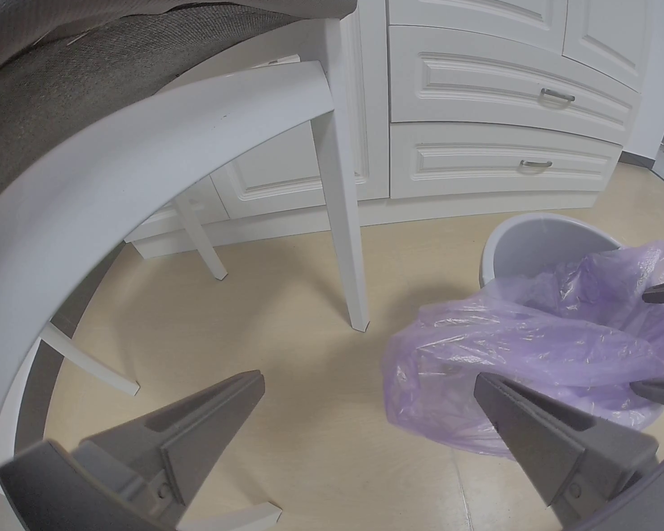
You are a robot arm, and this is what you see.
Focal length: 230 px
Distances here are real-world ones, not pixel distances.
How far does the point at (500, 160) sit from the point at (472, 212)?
It's about 16.8 centimeters.

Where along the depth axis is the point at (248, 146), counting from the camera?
Roughly 10.7 centimeters.

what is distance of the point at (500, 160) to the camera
Estimated at 43.8 centimeters.

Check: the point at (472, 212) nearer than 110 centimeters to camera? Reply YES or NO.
YES

